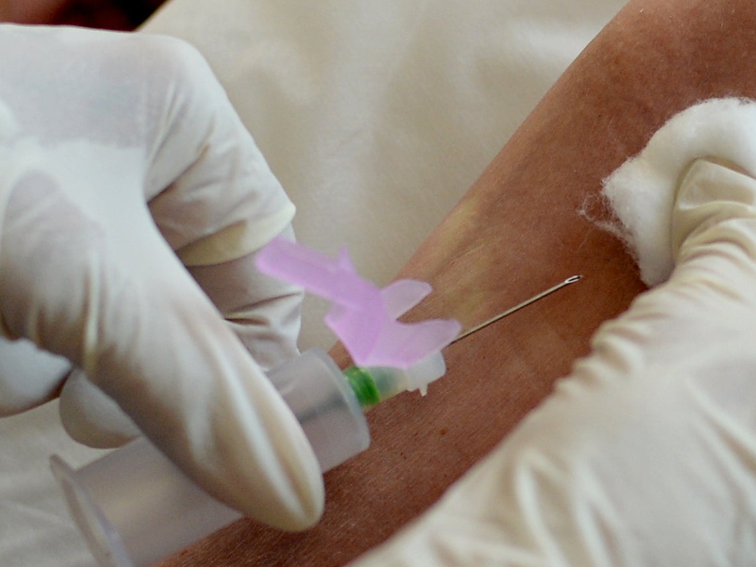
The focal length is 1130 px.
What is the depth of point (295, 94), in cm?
28.9
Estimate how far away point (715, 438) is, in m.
0.16
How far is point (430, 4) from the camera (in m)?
0.29
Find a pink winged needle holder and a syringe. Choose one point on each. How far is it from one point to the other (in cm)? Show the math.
Pink winged needle holder: pixel (362, 307), depth ~ 18.8 cm
Syringe: pixel (181, 511), depth ~ 19.3 cm
Difference across the image ~ 4.7 cm
Depth difference = 19.3 - 18.8 = 0.5 cm
Distance = sqrt(difference across the image**2 + depth difference**2) = sqrt(4.7**2 + 0.5**2) = 4.7 cm
